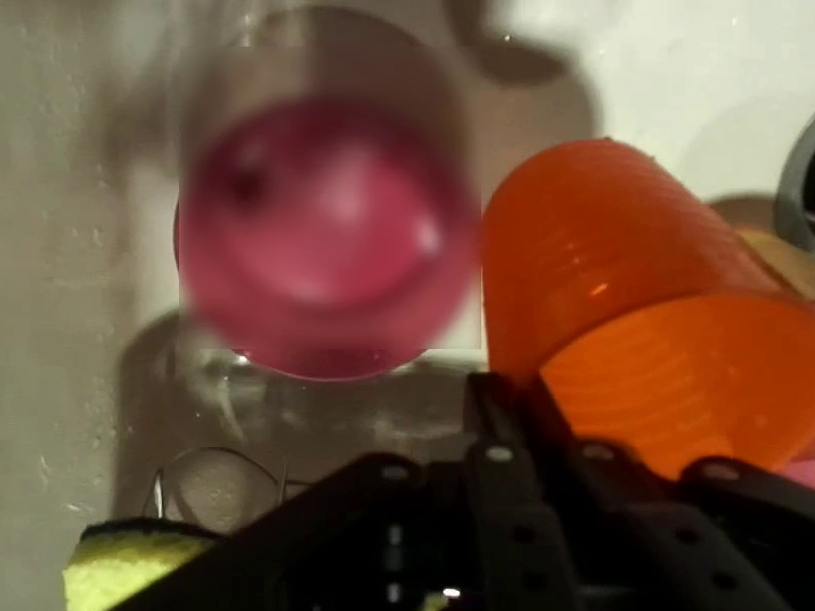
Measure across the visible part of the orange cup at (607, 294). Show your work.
Actual span ≈ 9.7 cm
Endpoints: (492, 198), (796, 452)
Apparent span = sqrt((796 - 492)^2 + (452 - 198)^2) = 396 px
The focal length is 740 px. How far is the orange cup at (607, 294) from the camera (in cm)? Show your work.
Depth = focal length * actual span / apparent span = 740 * 9.7 / 396 = 18.1 cm
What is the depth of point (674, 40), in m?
0.292
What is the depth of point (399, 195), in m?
0.320
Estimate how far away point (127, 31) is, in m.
0.275
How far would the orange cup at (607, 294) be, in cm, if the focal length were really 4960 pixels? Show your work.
Depth = focal length * actual span / apparent span = 4960 * 9.7 / 396 = 121.5 cm
